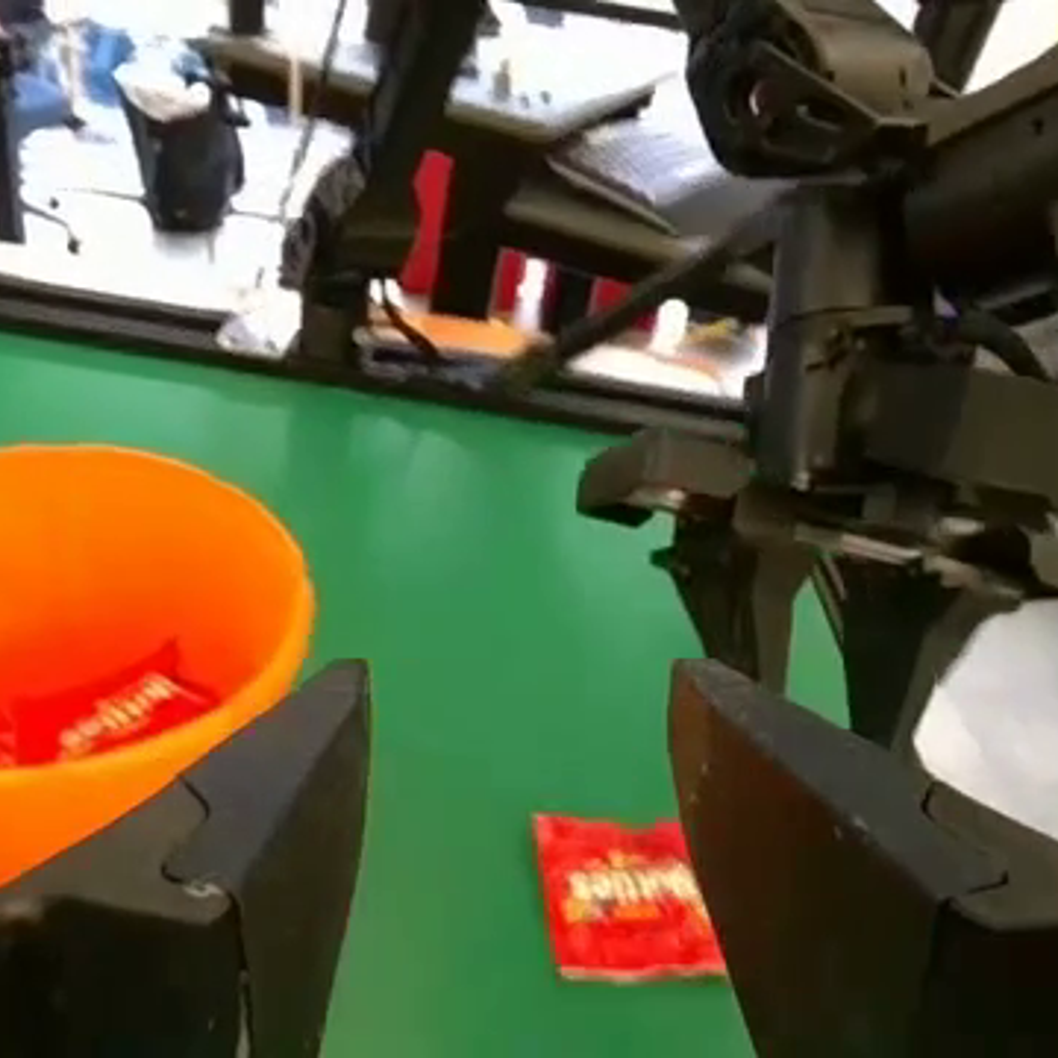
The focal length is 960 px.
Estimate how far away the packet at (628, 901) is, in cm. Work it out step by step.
Real size ≈ 7.0 cm
Edges: (623, 824), (633, 979)
Apparent size = sqrt((633 - 623)^2 + (979 - 824)^2) = 155 px
Distance from the camera = focal length * real size / apparent size = 960 * 7.0 / 155 = 43.4 cm
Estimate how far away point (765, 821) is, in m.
0.08
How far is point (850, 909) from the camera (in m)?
0.07
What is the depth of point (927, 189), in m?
0.30
